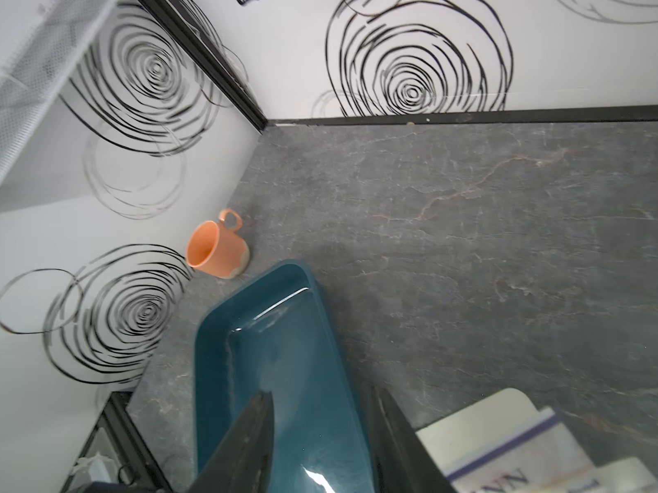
The actual distance between the point at 602,263 and the point at 95,141 is close to 79.4 centimeters.
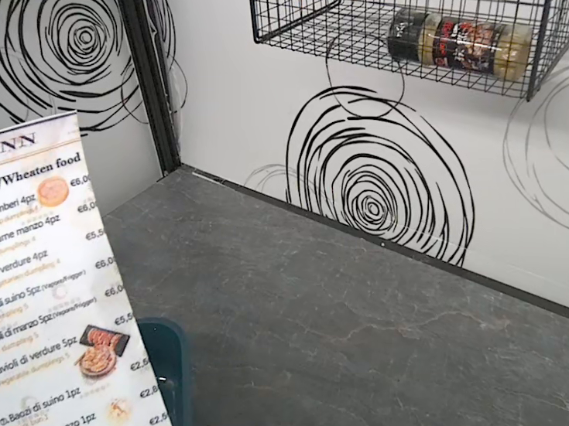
The actual distance between the point at 536,176 and the point at 446,44 is close to 27.1 centimeters.
